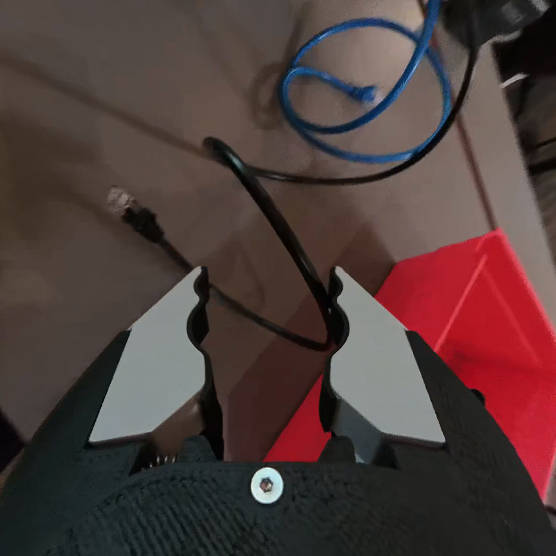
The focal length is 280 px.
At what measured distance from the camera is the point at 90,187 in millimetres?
190

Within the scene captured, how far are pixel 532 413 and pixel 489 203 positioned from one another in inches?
12.07

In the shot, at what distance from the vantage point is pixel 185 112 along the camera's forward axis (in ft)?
0.746

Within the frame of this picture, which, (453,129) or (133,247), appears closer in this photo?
(133,247)

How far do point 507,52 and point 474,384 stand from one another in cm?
221.3

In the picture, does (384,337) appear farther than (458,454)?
Yes

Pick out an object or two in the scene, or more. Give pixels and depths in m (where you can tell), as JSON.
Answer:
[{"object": "black cord", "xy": [282, 234]}, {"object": "table", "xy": [82, 105], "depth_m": 0.192}, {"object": "black plug", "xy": [139, 216], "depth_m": 0.197}, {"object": "red bin", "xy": [458, 320]}, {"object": "blue cord coil", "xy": [368, 105]}]

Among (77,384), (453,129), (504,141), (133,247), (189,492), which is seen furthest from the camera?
(504,141)

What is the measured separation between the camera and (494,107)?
1.581 feet

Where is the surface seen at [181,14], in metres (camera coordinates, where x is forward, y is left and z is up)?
(0.234, 0.078, 0.210)

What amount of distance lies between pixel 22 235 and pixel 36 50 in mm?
120

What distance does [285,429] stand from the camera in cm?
23.7

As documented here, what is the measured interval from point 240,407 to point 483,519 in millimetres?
201

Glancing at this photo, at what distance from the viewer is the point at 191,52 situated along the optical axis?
0.771 ft

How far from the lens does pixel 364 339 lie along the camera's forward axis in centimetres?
8.7

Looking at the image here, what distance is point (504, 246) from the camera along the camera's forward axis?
0.253 metres

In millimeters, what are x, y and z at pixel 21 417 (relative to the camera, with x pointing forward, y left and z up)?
(159, 156, -86)

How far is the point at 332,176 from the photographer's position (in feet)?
0.979
